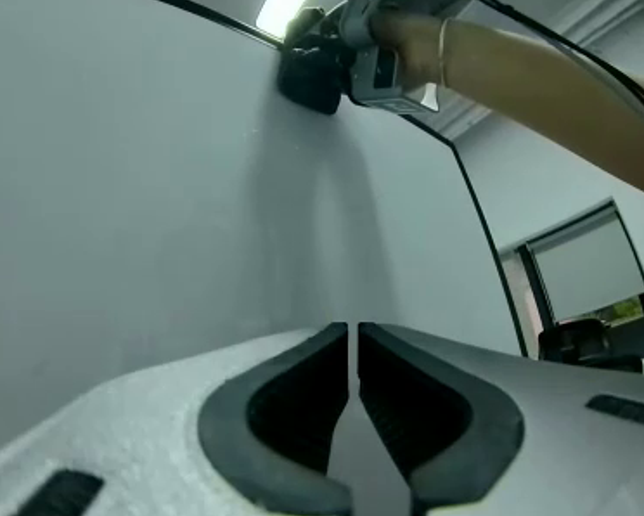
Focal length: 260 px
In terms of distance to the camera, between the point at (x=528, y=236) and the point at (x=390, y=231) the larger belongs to the point at (x=528, y=236).
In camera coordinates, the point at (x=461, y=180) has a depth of 42.6 centimeters.
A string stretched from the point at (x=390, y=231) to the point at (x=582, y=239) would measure 204.9 centimeters.
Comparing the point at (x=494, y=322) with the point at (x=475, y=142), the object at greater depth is the point at (x=475, y=142).
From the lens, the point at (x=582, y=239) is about 133.3 centimeters away.
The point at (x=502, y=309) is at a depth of 35.4 centimeters.
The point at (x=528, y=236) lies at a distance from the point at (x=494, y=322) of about 179.4 centimeters.
